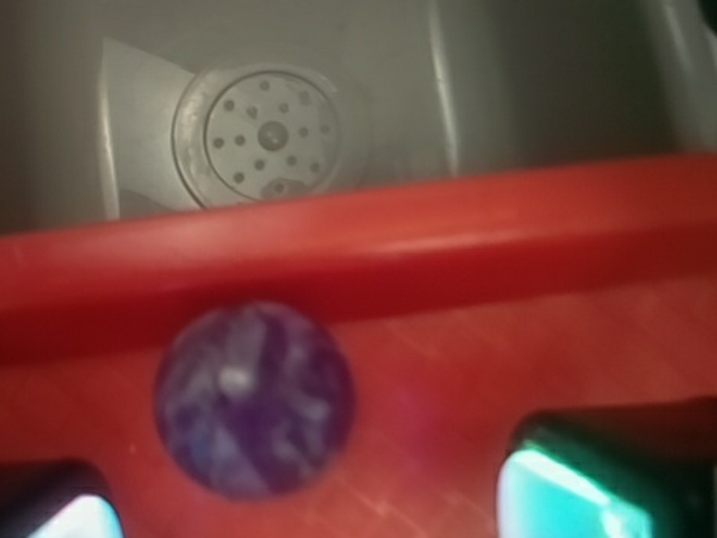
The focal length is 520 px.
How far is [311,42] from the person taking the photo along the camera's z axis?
153 millimetres

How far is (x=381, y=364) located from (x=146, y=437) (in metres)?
0.039

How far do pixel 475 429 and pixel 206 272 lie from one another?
4.9 cm

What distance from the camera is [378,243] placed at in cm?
6.9

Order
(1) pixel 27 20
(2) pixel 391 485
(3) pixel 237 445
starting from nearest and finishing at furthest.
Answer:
(3) pixel 237 445
(2) pixel 391 485
(1) pixel 27 20

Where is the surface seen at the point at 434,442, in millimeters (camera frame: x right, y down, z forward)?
(12, 27, 80)

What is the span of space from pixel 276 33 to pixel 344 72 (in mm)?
23

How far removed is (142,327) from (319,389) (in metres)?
0.030

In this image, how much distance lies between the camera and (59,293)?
63 millimetres

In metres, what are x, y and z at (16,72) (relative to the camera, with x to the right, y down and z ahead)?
(-0.091, -0.053, 0.129)

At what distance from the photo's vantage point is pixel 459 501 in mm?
79

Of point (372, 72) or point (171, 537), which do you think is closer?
point (171, 537)

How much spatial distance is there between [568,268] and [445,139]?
0.084 metres

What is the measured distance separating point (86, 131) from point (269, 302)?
10.5cm

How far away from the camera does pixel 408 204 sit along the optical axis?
0.230 ft

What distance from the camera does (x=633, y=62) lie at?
0.361 ft

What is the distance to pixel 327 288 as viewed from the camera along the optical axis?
0.071 metres

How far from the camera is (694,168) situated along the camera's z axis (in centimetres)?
7.6

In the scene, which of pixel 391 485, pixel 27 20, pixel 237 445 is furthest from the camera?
pixel 27 20

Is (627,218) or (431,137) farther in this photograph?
(431,137)

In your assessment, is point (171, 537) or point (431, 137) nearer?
point (171, 537)

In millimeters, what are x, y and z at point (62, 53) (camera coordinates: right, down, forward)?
(-83, -61, 139)

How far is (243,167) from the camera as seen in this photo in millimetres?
149
